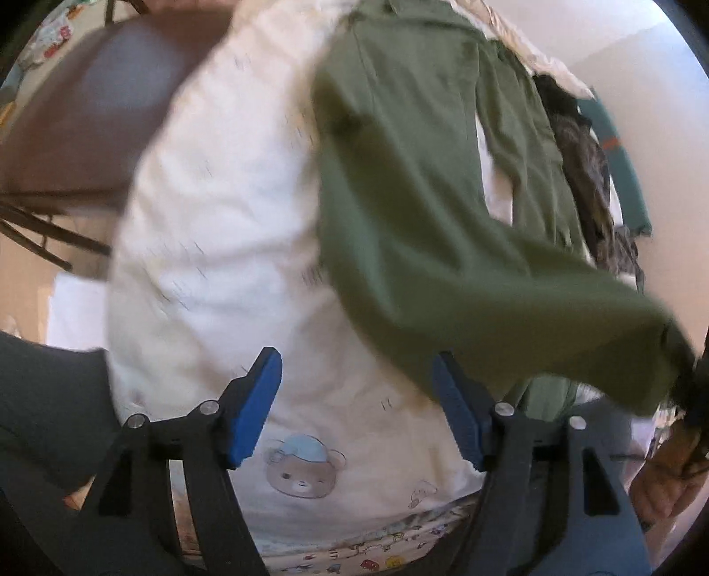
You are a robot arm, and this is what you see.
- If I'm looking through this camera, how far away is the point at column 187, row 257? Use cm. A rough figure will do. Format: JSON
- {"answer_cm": 14}
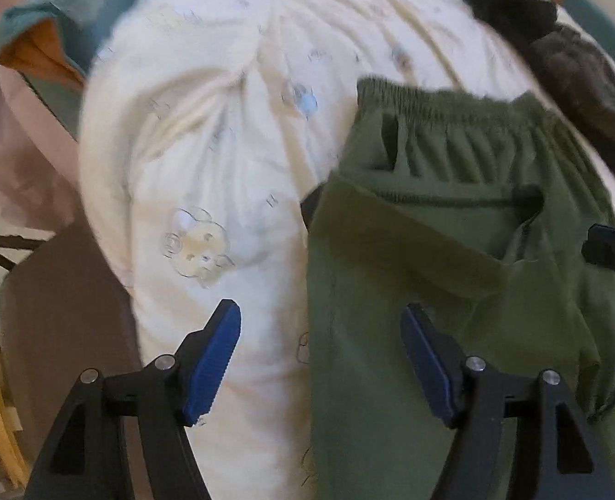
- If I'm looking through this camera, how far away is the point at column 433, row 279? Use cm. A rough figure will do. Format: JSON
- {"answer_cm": 17}
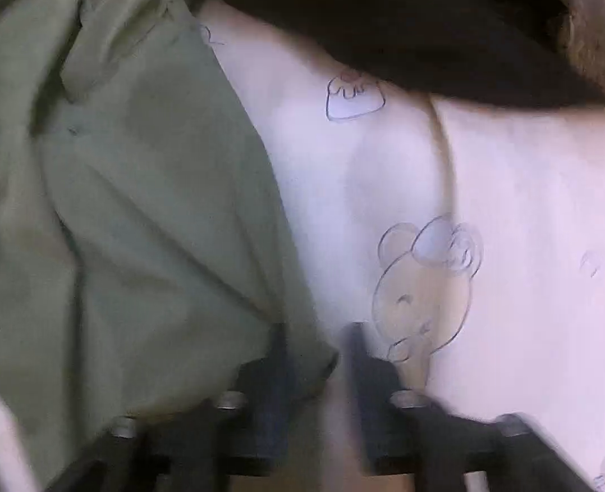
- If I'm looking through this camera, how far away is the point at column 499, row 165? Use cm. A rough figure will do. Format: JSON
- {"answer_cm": 12}
